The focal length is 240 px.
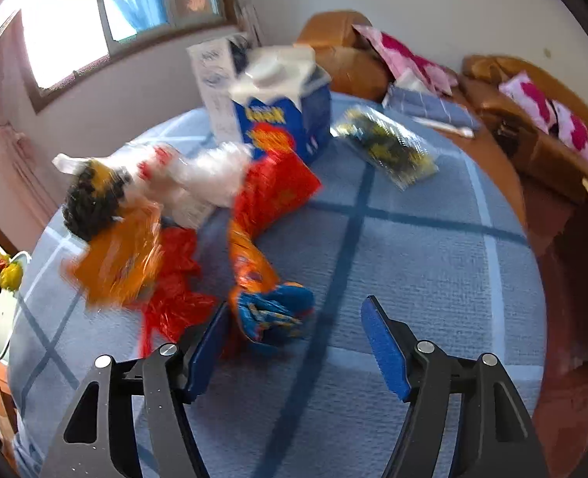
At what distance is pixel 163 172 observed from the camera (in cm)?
14.1

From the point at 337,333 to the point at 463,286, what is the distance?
0.085m

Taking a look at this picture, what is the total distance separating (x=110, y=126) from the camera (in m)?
0.976

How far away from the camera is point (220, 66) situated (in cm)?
18.1

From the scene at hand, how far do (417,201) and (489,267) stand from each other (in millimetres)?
78

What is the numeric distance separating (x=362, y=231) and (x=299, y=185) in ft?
0.178

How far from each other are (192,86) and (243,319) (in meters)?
1.959

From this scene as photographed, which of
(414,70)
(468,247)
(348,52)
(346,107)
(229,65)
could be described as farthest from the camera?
(414,70)

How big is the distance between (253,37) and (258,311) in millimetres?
2514

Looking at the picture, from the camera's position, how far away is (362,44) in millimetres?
875

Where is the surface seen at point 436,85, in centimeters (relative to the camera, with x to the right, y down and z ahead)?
(85.6, -92.4, 103.5)

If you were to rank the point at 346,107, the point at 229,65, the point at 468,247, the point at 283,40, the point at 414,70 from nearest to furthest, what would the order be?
the point at 468,247 < the point at 229,65 < the point at 346,107 < the point at 414,70 < the point at 283,40

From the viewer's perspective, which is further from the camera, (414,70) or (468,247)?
(414,70)

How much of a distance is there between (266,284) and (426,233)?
0.380ft

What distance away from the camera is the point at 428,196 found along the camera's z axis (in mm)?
173

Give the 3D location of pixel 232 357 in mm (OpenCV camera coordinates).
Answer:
(-34, 66, 119)

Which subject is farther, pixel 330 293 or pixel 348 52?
pixel 348 52

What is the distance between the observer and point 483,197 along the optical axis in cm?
16.1

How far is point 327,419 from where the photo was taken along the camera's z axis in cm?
9.2

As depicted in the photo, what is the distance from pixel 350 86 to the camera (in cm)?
80.4

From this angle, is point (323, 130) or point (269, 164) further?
point (323, 130)

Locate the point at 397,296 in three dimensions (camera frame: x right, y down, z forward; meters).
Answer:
(0.060, 0.033, 0.128)

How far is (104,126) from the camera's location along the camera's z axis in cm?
93.9
